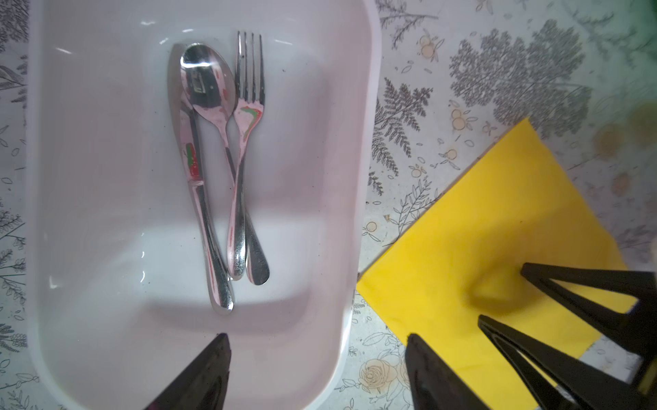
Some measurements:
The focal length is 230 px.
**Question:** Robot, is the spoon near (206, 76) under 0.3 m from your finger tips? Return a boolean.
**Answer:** True

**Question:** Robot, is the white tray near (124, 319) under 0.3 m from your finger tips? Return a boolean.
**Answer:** True

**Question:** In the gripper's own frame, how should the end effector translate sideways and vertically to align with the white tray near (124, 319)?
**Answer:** Left by 0.135 m, down by 0.045 m

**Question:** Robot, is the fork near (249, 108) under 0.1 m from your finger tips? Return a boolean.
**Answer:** False

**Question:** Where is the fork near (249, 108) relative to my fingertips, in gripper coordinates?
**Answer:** Left by 0.051 m, up by 0.077 m, forward by 0.131 m

